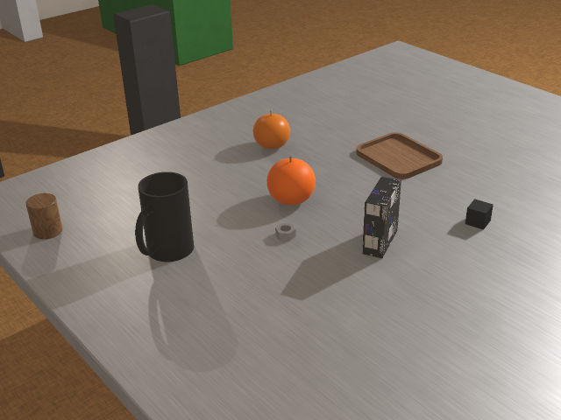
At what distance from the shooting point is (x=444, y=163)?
4.107 feet

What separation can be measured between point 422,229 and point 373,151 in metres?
0.24

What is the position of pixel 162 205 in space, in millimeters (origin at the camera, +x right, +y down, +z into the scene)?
(-155, -6, 986)

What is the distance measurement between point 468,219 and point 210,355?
1.451ft

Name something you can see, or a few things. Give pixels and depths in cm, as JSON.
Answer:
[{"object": "nut", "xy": [285, 232], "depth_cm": 106.7}, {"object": "mug", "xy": [165, 217], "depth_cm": 99.6}]

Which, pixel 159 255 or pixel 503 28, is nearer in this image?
pixel 159 255

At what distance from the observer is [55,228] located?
3.570ft

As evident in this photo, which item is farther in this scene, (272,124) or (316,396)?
(272,124)

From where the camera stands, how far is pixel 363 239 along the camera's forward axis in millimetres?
1027

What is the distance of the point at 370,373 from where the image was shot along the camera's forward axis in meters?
0.85

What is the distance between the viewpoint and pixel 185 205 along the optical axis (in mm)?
1007

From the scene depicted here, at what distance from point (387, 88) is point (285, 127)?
33.0 centimetres

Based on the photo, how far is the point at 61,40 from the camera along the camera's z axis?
354.3 centimetres

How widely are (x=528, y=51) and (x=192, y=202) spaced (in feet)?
8.40

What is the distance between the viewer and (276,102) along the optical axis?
1.47 metres

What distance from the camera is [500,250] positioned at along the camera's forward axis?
1.04 m

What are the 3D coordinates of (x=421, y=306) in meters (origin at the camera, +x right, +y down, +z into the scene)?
(0.177, 0.122, 0.945)

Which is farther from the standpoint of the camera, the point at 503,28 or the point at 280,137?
the point at 503,28
